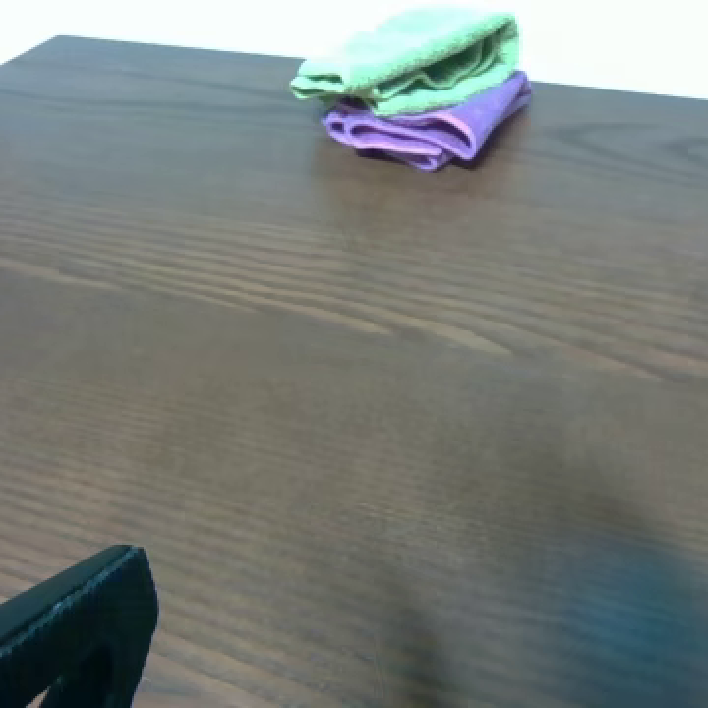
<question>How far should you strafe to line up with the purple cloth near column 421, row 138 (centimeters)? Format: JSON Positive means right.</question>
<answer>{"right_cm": -1.4}</answer>
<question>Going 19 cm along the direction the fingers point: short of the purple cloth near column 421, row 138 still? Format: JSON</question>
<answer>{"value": true}</answer>
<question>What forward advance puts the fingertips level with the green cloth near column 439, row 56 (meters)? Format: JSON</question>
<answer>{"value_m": 0.415}</answer>
